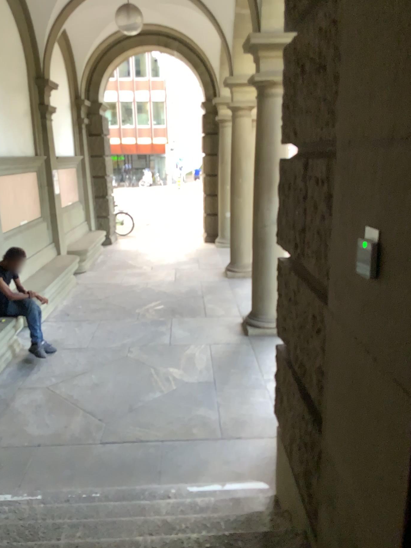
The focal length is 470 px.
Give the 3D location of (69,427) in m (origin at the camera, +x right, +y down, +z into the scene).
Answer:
(-1.15, 1.30, 3.97)

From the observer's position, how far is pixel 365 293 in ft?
3.84

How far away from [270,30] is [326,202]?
1.08 m

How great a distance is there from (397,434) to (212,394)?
357cm

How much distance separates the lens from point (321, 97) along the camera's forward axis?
1654 millimetres

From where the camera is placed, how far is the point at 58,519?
2409 mm

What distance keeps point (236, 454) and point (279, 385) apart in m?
1.27

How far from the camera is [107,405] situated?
4.30 m

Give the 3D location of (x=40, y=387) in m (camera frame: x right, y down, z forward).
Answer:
(-1.61, 1.11, 4.58)

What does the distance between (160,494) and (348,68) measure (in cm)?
258

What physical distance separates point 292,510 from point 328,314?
48.1 inches

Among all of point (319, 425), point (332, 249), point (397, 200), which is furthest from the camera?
point (319, 425)

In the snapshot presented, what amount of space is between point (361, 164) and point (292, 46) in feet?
3.74

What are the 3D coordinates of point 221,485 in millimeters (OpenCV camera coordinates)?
(101, 1362, 3020)

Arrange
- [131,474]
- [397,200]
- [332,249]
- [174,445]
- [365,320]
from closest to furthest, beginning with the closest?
[397,200] < [365,320] < [332,249] < [131,474] < [174,445]

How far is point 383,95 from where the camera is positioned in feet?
3.36

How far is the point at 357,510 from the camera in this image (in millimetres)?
1275

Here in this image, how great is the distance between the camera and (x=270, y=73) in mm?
2204

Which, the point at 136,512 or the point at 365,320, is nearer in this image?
the point at 365,320

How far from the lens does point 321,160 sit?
1645 mm

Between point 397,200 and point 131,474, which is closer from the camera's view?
point 397,200

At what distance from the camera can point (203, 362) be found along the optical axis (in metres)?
4.99

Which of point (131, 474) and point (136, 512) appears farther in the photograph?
point (131, 474)
